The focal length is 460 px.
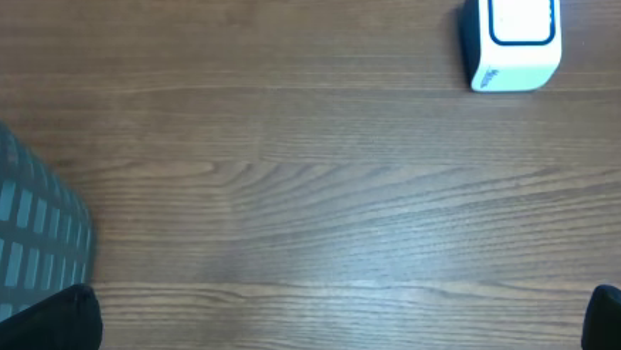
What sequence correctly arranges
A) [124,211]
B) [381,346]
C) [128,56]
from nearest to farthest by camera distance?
[381,346] → [124,211] → [128,56]

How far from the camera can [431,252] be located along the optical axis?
0.465 m

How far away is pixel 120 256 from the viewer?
0.464 meters

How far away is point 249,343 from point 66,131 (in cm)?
29.4

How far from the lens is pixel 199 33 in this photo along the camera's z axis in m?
0.539

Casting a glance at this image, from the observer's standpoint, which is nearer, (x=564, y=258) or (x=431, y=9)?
(x=564, y=258)

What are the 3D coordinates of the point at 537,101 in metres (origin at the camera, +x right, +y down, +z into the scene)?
(0.264, -0.085, 0.516)

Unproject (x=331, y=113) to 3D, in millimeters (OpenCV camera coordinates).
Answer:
(24, -69, 510)

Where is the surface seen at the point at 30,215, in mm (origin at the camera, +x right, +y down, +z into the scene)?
(-189, 27, 322)

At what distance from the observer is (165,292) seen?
0.455 m

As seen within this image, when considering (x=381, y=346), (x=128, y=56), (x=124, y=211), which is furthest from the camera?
(x=128, y=56)

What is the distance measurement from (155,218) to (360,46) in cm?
29.6

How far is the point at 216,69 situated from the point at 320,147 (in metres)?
0.151

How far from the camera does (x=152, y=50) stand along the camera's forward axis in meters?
0.532

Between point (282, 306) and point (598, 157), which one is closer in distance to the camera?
point (282, 306)

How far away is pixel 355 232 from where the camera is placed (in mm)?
472

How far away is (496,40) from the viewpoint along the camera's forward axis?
1.523ft

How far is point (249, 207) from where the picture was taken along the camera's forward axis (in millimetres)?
479

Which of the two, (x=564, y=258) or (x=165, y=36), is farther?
(x=165, y=36)

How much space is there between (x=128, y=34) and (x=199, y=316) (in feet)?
1.074

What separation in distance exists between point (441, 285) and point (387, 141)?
0.159m

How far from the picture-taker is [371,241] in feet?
1.538

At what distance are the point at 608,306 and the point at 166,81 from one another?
1.662 ft
